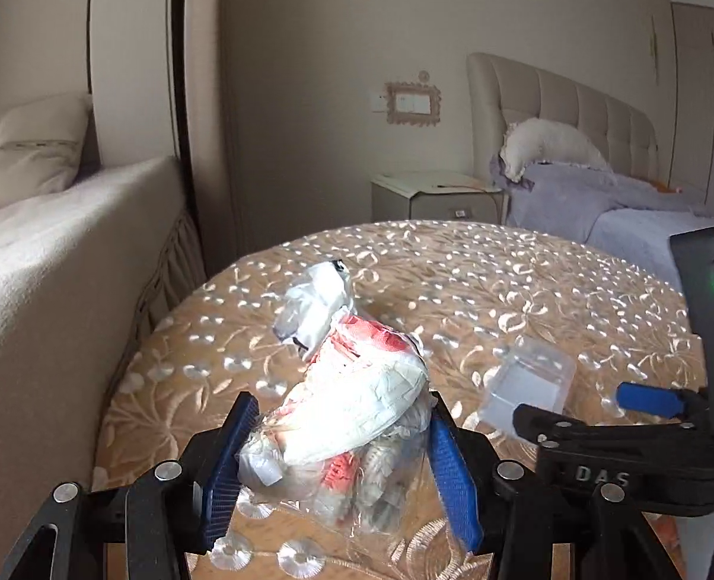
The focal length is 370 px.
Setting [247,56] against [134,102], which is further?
[247,56]

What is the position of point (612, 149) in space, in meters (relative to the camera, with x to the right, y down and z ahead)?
(1.682, -0.943, 1.832)

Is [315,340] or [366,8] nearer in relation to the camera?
[315,340]

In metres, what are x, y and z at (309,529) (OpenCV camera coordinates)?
(-0.024, 0.129, 0.166)

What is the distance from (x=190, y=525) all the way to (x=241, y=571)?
0.130 meters

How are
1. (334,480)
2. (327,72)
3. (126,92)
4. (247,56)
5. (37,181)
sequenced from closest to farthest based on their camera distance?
(334,480), (37,181), (126,92), (247,56), (327,72)

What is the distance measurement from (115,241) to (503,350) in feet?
1.430

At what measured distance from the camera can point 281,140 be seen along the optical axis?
1.381 meters

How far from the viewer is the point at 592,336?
32.7cm

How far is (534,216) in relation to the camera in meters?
1.303

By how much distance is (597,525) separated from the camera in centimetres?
5.1

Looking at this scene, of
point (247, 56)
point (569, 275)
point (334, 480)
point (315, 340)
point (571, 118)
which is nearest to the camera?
point (334, 480)

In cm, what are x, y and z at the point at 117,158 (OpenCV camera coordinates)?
(-68.5, -39.7, 84.7)

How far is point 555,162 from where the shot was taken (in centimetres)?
144.8

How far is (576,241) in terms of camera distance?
112.3cm

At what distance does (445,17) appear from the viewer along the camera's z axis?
132.2 cm

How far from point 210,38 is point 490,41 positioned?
4.558 feet

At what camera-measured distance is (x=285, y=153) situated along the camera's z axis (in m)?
1.410

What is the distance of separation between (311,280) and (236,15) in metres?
1.371

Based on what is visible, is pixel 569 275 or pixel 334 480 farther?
pixel 569 275

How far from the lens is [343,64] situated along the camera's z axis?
1316 mm

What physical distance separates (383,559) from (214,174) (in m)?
0.955

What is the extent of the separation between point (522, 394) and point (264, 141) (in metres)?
1.383
